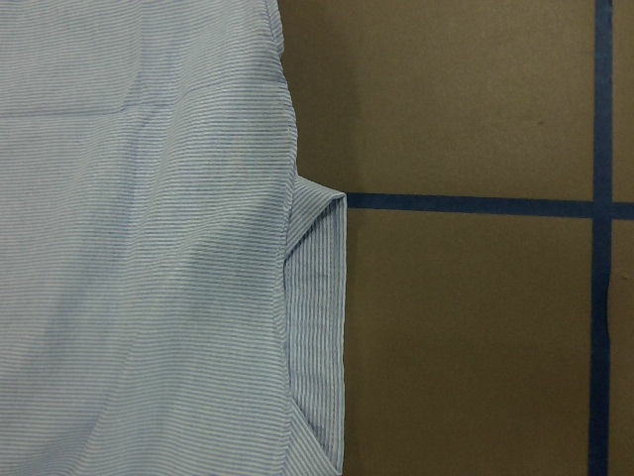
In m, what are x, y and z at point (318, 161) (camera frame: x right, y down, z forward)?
(0.000, -0.049, 0.296)

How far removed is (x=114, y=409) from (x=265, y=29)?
0.26m

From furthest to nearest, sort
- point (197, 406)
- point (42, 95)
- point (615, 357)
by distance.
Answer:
point (42, 95)
point (197, 406)
point (615, 357)

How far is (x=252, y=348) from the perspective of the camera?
0.921ft

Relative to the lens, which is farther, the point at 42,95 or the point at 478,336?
the point at 42,95

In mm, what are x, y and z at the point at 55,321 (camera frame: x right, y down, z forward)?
(-180, 59, 314)

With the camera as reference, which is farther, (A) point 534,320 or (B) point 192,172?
(B) point 192,172

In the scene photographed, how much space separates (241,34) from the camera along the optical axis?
0.30 m

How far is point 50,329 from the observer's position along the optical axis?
0.32m

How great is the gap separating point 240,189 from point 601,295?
219mm

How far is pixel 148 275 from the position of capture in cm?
29.8

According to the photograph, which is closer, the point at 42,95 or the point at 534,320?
the point at 534,320

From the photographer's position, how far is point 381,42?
29.9 cm

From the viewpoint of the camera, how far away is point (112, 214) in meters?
0.32

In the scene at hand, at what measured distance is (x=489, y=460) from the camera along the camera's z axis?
0.828 ft

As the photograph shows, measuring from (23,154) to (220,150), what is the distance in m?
0.16

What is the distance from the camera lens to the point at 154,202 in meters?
0.31

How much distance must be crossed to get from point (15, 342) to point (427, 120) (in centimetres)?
31.8

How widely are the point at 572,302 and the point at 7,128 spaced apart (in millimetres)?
406

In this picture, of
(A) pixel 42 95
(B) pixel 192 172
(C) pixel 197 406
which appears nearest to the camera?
(C) pixel 197 406

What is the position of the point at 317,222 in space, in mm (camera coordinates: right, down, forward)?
(0, -9, 282)

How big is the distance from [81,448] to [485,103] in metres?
0.34

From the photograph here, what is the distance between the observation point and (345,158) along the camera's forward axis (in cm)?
29.2
